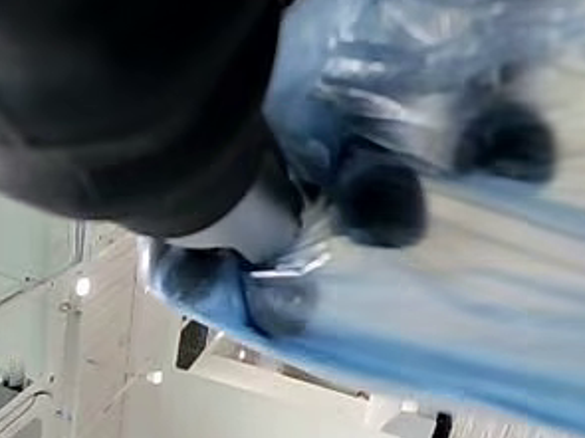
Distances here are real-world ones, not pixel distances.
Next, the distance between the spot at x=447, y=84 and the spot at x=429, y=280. Looks like 34 millimeters.
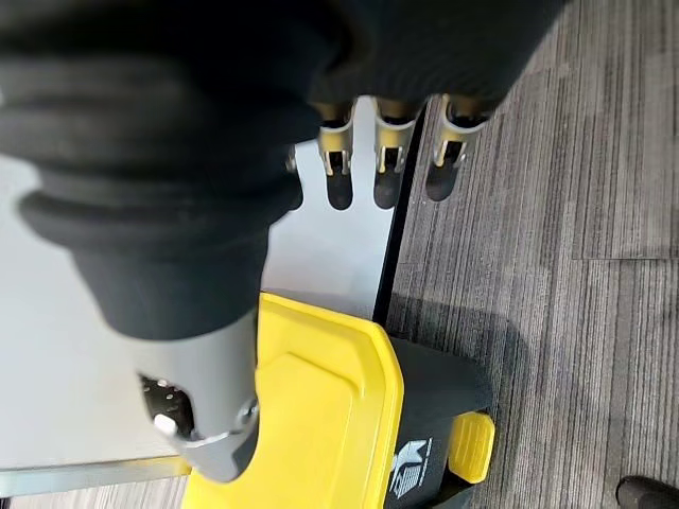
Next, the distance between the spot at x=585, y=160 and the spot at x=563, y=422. Looks like 453 millimeters.
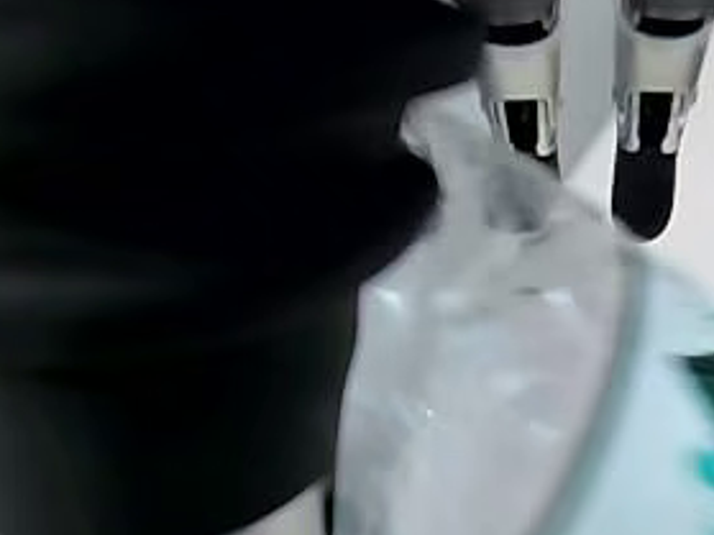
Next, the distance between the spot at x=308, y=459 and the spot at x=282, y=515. Looks like 6 millimeters.
